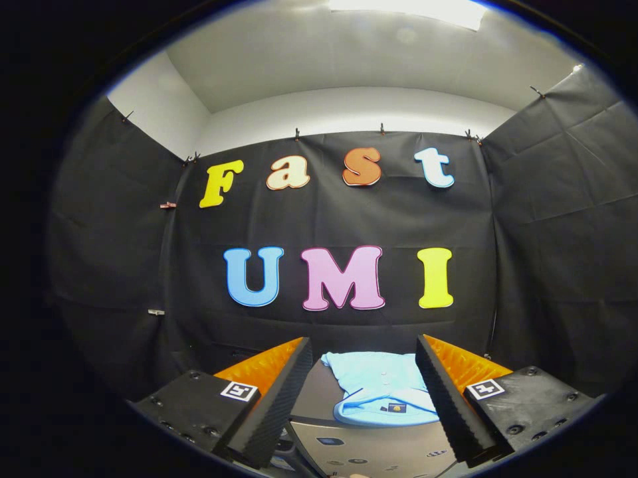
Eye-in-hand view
> Which one is deeper in the image, the light blue shirt at x=379, y=388 or the surface at x=466, y=95? Answer in a sentence.
The surface at x=466, y=95 is farther.
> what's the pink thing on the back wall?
It's a letter M.
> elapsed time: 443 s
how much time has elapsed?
443 s have elapsed.
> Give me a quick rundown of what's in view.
A fisheye view looks out past two gripper jaws with orange parts and black-and-white square markers. Between the jaws, a folded light blue garment lies on a surface. Behind it, black cloth hangs around the space with colourful letters spelling "Fast UMI".
> Tell me the distance from the viewpoint to the point at x=333, y=219. Tell me briefly.
Depth: 96.7 centimeters.
> Tell me how far into the scene the surface at x=454, y=196 sits, measured from the camera. Tell me briefly.
88.5 centimeters.
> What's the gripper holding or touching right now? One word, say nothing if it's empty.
Nothing
> Measure the surface at x=516, y=215 to the light blue shirt at x=379, y=388, straight line. Tell me briefly.
approx 96.8 centimeters
